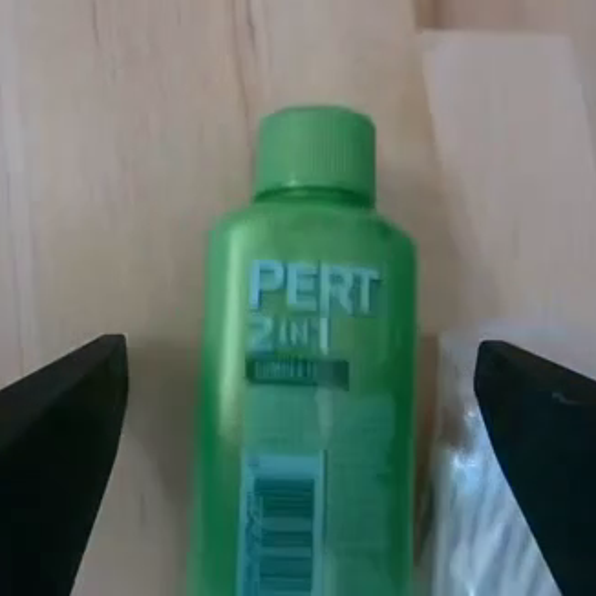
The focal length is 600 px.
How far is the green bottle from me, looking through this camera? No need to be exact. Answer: 93 mm.
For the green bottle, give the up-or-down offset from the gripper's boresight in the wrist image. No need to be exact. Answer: Up 12 mm.
